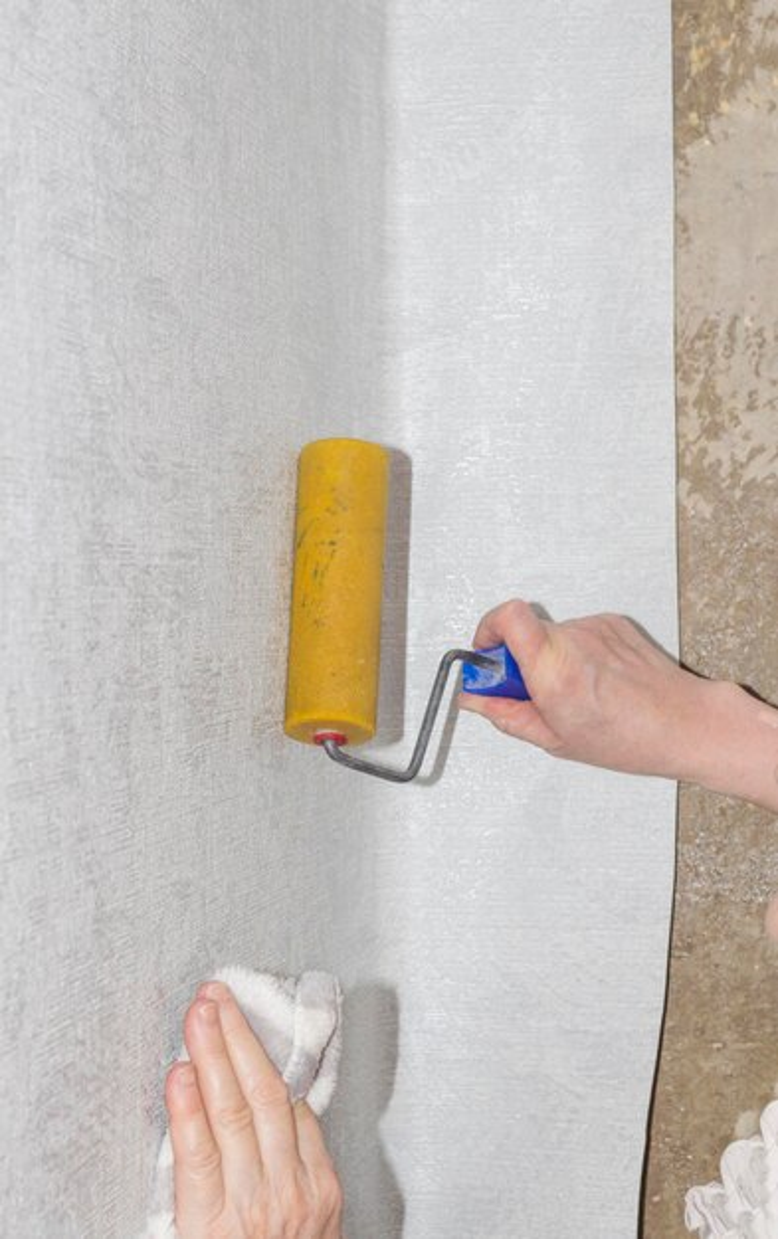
(1) How far does the paint roller seen at (355, 610) lie from the point of view of this shot?
Options: 10.2 centimeters | 108.1 centimeters | 22.4 centimeters | 49.2 centimeters
Solution: 108.1 centimeters
